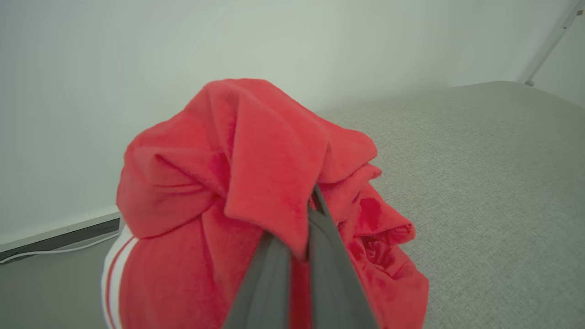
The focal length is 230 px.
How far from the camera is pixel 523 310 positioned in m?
0.163

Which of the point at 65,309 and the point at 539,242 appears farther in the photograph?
the point at 65,309

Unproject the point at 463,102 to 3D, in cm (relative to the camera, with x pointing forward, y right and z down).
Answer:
(40.3, 30.9, -10.9)

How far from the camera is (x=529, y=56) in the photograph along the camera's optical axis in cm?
67.0

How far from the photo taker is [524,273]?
184 mm

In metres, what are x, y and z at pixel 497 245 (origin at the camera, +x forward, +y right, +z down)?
(0.200, 0.187, 0.076)

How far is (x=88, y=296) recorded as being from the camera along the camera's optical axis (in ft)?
1.216

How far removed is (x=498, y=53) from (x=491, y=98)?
0.998 feet

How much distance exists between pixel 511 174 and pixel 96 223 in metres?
0.711

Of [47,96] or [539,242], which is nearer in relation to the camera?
[539,242]

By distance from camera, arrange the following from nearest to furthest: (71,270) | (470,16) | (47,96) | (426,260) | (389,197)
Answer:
(426,260), (389,197), (47,96), (71,270), (470,16)

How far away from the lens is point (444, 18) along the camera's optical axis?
47.3cm

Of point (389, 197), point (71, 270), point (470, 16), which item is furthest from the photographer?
point (470, 16)

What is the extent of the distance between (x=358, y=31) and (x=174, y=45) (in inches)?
13.13

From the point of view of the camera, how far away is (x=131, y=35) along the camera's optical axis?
321mm

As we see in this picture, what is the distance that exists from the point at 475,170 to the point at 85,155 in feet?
2.076

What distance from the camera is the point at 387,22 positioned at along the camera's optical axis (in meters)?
0.442

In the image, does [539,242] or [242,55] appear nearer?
[539,242]

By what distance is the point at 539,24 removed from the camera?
0.581m

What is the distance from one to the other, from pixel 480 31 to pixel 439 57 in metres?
0.114

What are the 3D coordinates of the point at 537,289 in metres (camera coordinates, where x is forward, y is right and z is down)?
(0.175, 0.202, 0.105)

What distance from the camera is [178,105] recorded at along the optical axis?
0.426 meters

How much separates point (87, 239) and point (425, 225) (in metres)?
0.581
